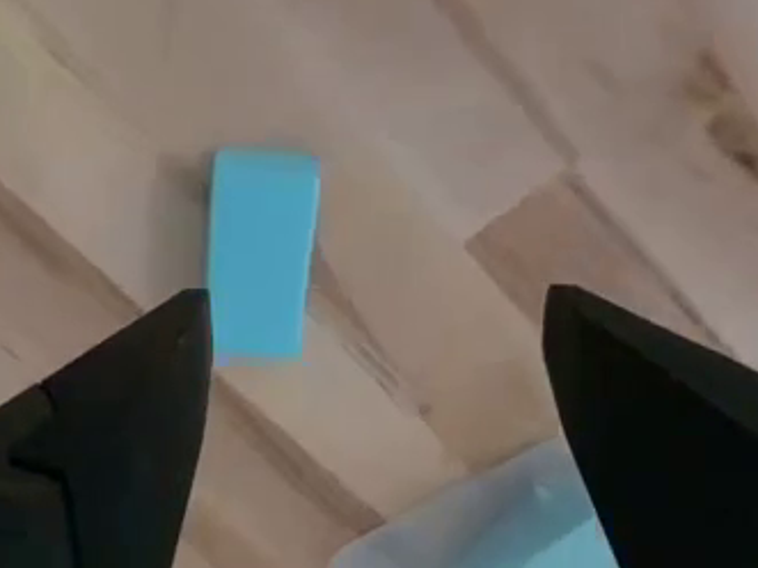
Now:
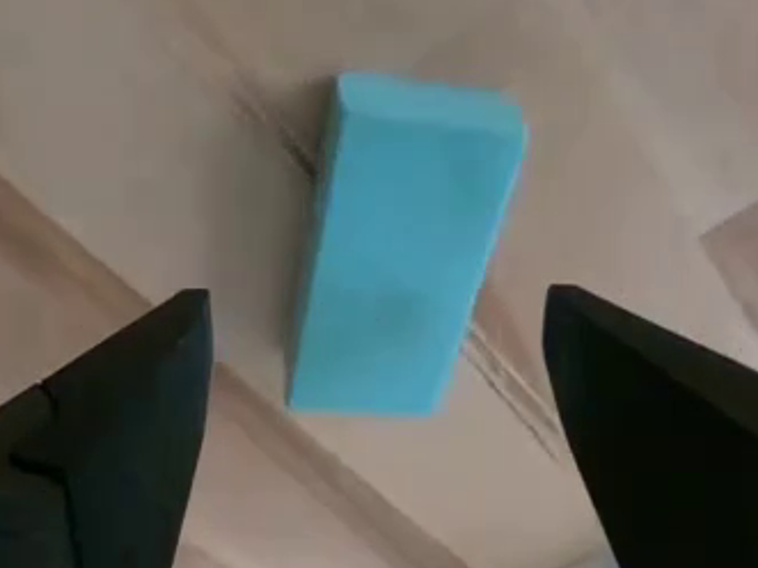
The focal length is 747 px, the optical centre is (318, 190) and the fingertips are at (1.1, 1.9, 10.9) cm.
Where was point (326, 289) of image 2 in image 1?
[217, 273]
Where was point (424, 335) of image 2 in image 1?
[275, 298]
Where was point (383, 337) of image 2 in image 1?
[250, 299]
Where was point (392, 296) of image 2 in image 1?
[257, 277]
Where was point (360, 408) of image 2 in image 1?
[244, 352]
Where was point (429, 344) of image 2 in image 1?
[279, 304]
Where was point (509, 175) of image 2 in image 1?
[310, 200]
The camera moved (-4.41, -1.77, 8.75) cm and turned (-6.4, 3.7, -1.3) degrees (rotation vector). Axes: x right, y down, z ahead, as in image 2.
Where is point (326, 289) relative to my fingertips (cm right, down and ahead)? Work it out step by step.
Same point in image 1: (217, 273)
Lens distortion: small
Corrected for the turn = (217, 273) rotated by (6.4, -3.7, 1.3) degrees = (167, 187)
Parallax in x = 167 − 326 = -159 px
Pixels from centre = 167 − 318 = -151 px
Depth = (focal length × move right − pixels from centre × move ahead) / parallax = (747 × (-4.41) − (-151) × 8.75) / (-159) = (-3294.27 − (-1321.25)) / (-159) = -1973.02 / (-159) = 12.4 cm
Right of the camera = (x − centre x) × depth / focal length = (326 − 318) × 12.4 / 747 = 0.1 cm
Down from the camera = (y − centre y) × depth / focal length = (289 − 190) × 12.4 / 747 = 1.6 cm
From the fingertips = (right, down, depth) − fingertips = (0.1, 1.6, 12.4) − (1.1, 1.9, 10.9) = (-1.0, -0.3, 1.5) cm
If I closed now, would that point be between the fingertips? maybe
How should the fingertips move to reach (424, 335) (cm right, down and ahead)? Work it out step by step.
Same point in image 1: (275, 298)
Lens distortion: small
Corrected for the turn = (275, 298) rotated by (6.4, -3.7, 1.3) degrees = (225, 213)
Parallax in x = 225 − 424 = -199 px
Pixels from centre = 225 − 318 = -93 px
Depth = (focal length × move right − pixels from centre × move ahead) / parallax = (747 × (-4.41) − (-93) × 8.75) / (-199) = (-3294.27 − (-813.75)) / (-199) = -2480.52 / (-199) = 12.5 cm
Right of the camera = (x − centre x) × depth / focal length = (424 − 318) × 12.5 / 747 = 1.8 cm
Down from the camera = (y − centre y) × depth / focal length = (335 − 190) × 12.5 / 747 = 2.4 cm
From the fingertips = (right, down, depth) − fingertips = (1.8, 2.4, 12.5) − (1.1, 1.9, 10.9) = (0.7, 0.5, 1.6) cm
If I closed now, would that point be between the fingertips? maybe
